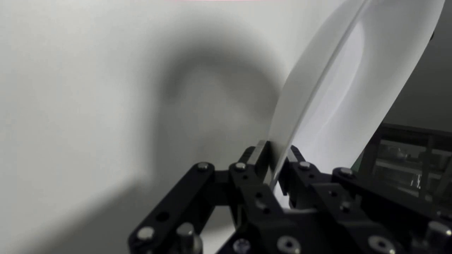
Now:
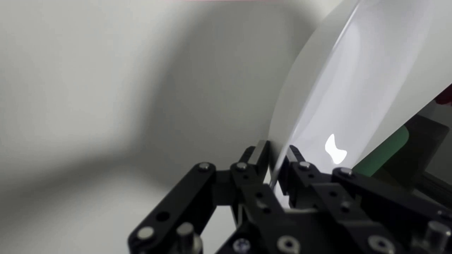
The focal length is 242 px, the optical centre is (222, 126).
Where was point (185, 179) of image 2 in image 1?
on the gripper
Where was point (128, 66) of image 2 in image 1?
hidden
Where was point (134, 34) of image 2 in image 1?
hidden
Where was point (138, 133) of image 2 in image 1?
hidden
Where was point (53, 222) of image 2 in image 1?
out of view
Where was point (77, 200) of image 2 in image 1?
out of view
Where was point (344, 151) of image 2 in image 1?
hidden
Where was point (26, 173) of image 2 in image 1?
out of view
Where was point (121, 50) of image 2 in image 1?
hidden
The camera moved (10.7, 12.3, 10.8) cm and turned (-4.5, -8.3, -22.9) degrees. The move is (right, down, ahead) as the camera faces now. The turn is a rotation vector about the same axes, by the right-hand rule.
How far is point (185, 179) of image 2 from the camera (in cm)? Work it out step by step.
Same point in image 1: it moves with the camera, so can't triangulate
Depth ≈ 11.6 cm
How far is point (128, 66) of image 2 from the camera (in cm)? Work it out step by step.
Same point in image 1: hidden, so can't triangulate
Depth ≈ 16.1 cm
